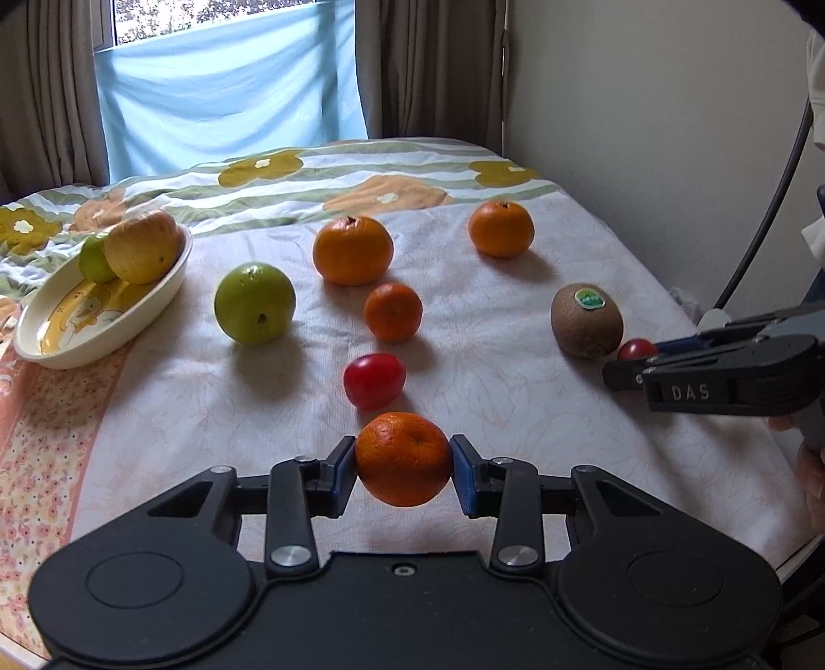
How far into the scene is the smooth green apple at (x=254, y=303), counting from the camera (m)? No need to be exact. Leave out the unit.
0.22
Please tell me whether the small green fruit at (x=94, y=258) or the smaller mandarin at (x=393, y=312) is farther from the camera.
small green fruit
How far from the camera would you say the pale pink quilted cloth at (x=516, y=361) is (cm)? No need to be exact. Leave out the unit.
23
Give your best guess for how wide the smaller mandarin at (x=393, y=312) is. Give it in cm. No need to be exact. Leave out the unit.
4
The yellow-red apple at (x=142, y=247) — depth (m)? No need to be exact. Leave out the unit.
0.25
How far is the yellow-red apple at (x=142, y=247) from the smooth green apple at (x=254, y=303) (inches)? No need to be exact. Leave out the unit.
6
